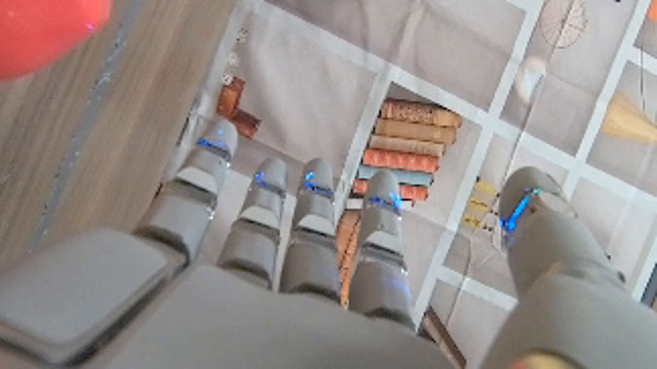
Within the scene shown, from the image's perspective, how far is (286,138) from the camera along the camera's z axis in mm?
564

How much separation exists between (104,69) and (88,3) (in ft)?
0.586

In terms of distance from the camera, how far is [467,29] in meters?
0.573

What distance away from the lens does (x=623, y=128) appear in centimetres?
60.6

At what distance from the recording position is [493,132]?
589mm

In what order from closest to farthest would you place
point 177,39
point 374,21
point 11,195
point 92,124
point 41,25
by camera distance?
point 41,25 < point 11,195 < point 92,124 < point 177,39 < point 374,21

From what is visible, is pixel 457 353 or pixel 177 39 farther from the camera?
pixel 457 353

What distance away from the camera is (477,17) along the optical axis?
0.572 meters

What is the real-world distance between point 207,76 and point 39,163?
1.002 feet

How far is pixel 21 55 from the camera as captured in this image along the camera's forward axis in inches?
4.78

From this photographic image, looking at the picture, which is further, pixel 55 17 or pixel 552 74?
pixel 552 74

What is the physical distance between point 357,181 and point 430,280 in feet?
0.529

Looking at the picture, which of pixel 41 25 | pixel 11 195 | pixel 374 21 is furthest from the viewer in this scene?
pixel 374 21

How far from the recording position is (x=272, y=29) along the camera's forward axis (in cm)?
55.1

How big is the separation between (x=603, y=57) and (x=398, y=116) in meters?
0.287

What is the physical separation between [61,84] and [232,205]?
13.02 inches

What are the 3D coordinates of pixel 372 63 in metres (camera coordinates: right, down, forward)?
(0.055, -0.139, 0.566)

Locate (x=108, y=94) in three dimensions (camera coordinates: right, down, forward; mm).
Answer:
(-145, -55, 304)

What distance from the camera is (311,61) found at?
559mm

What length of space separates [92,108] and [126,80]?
42 mm

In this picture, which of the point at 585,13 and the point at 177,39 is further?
the point at 585,13

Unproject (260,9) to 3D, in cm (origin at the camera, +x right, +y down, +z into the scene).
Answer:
(-8.1, -19.5, 54.7)

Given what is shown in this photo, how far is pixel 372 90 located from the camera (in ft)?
1.866
